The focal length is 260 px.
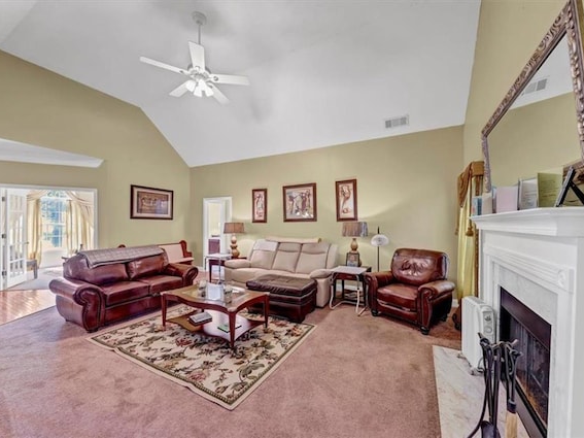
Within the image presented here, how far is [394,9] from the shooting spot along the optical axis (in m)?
2.95

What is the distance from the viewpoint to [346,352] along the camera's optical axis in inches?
103

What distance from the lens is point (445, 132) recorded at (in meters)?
4.10

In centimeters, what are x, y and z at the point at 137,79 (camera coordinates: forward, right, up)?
(485, -279, 253)

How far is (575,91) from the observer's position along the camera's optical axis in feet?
3.67

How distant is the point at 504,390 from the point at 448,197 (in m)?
2.85

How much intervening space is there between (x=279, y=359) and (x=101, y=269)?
9.30 feet

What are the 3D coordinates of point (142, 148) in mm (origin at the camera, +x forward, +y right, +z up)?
(6187, -3447, 1625)

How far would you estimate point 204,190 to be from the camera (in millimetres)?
7058

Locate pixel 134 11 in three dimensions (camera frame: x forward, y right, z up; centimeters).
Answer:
(329, -193, 255)

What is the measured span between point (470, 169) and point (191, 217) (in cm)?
656

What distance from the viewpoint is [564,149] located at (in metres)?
1.27

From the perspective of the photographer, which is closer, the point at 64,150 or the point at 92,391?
the point at 92,391

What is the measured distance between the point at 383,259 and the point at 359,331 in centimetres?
181

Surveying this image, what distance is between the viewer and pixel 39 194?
23.7ft

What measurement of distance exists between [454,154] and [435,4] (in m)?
2.08

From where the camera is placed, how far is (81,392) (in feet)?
6.88

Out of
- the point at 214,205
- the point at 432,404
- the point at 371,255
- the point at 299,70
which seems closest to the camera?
the point at 432,404

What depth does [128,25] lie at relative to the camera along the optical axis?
352cm

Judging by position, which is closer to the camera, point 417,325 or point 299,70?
point 417,325

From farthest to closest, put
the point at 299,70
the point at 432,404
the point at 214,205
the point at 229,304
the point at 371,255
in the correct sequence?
the point at 214,205 → the point at 371,255 → the point at 299,70 → the point at 229,304 → the point at 432,404

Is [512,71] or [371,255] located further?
[371,255]

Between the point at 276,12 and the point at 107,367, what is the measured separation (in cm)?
412
